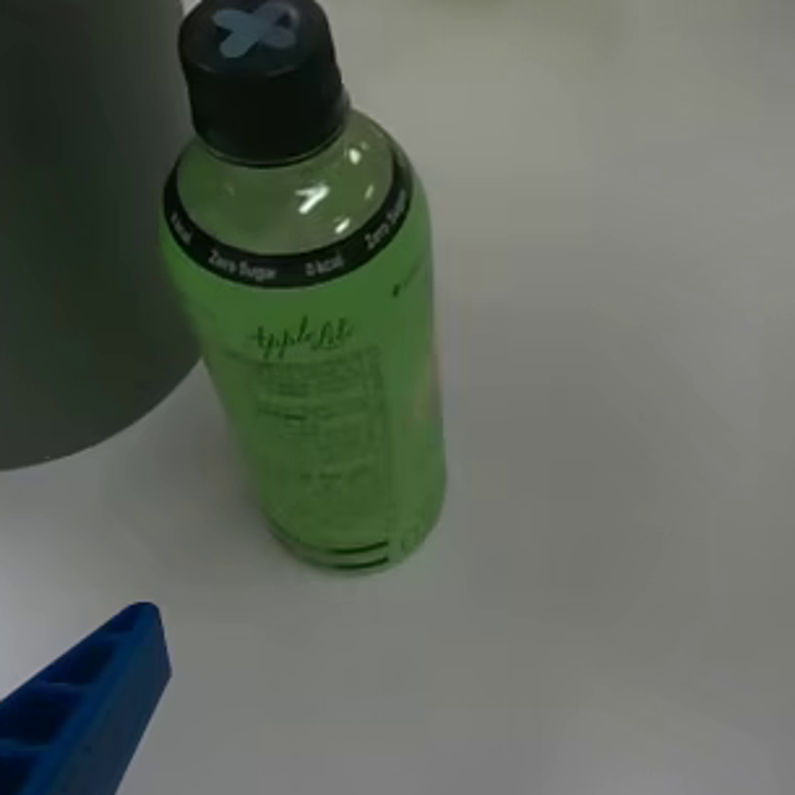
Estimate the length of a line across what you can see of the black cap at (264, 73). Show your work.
True size ≈ 2.9 cm
Opposite edges: (189, 92), (333, 56)
Size in the image = √((333 - 189)² + (92 - 56)²) = 148 px
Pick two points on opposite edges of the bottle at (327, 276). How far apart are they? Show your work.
True size ≈ 5.8 cm
Opposite edges: (178, 287), (431, 270)
Size in the image = √((431 - 178)² + (287 - 270)²) = 254 px
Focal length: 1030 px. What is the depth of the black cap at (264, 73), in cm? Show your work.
Distance from the camera = focal length · true size / size in the image = 1030 · 2.9 / 148 = 20.2 cm
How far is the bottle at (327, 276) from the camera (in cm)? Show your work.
Distance from the camera = focal length · true size / size in the image = 1030 · 5.8 / 254 = 23.5 cm
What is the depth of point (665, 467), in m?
0.381
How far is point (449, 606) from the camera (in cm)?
34.8
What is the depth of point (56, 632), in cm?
33.8
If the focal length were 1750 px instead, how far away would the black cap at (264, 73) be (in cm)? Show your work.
Distance from the camera = focal length · true size / size in the image = 1750 · 2.9 / 148 = 34.3 cm
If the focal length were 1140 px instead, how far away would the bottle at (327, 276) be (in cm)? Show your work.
Distance from the camera = focal length · true size / size in the image = 1140 · 5.8 / 254 = 26.0 cm
